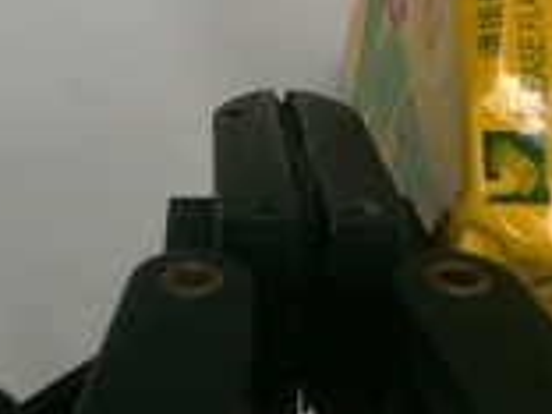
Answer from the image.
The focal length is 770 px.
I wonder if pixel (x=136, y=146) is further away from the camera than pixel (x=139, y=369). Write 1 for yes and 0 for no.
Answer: 1
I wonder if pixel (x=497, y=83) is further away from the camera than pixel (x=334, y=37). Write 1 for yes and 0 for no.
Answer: 0
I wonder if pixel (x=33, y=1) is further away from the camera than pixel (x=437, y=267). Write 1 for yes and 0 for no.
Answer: 1
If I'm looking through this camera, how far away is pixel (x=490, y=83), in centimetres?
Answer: about 8 cm
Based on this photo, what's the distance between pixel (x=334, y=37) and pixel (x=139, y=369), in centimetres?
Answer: about 14 cm
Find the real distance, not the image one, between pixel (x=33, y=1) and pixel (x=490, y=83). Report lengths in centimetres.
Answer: about 15 cm
